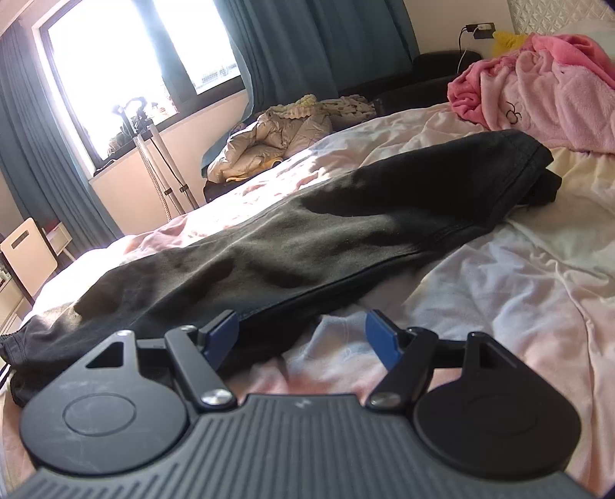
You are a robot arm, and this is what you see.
Input: From the camera's point of view, which is nearer: the point at (207, 151) or the leg hem at (531, 154)?
A) the point at (207, 151)
B) the leg hem at (531, 154)
Output: B) the leg hem at (531, 154)
Input: What's the distance to the point at (77, 384) from the camera position?
A) 4.9 centimeters
B) 21.4 centimeters
C) 13.1 centimeters
D) 8.0 centimeters
Output: A) 4.9 centimeters
Input: Which one is farther, camera-wise: the point at (316, 106) or the point at (110, 154)?
A) the point at (316, 106)
B) the point at (110, 154)
Output: B) the point at (110, 154)
Input: Would you say the point at (366, 209) is behind the point at (491, 270), depth-wise, from the camera's view?
A) Yes
B) No
Output: A) Yes
Input: In this picture, how far from the camera is the point at (167, 102)?
A) 27.0 centimeters
B) 48.9 centimeters
C) 88.4 centimeters
D) 159.9 centimeters
Output: D) 159.9 centimeters
Input: Can you estimate how far the point at (491, 270) is from the leg hem at (531, 154)?
A) 5.4 centimeters
B) 15.2 centimeters
C) 3.2 centimeters
D) 9.0 centimeters
Output: B) 15.2 centimeters
